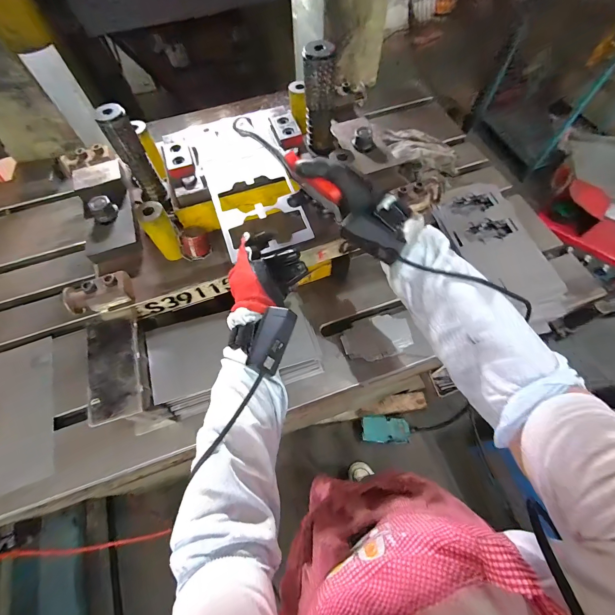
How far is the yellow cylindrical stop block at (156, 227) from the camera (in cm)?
48.2
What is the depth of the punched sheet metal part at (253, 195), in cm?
48.8
